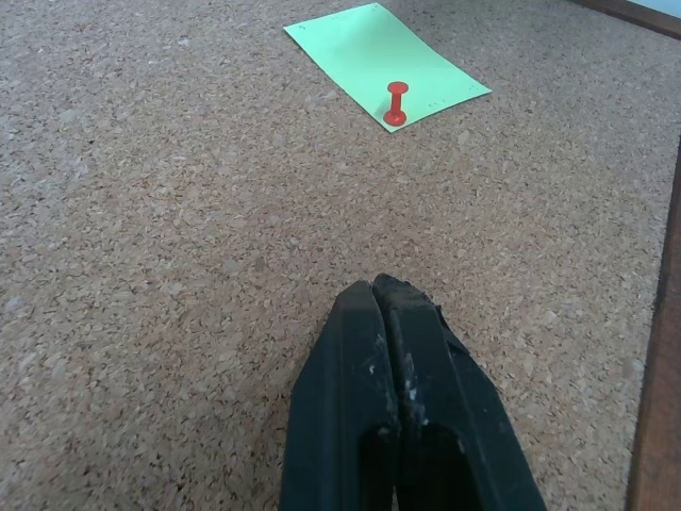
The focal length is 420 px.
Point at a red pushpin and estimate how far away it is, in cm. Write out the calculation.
Position in the image: (396, 102)
Endpoints: (394, 126), (397, 81)
Size in pixels = sqrt((397 - 394)^2 + (126 - 81)^2) = 45 px
Real size: about 1.5 cm
Depth = focal length * real size / size in pixels = 420 * 1.5 / 45 = 14.0 cm
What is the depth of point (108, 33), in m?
0.155
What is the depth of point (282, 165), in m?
0.128
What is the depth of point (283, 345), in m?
0.096
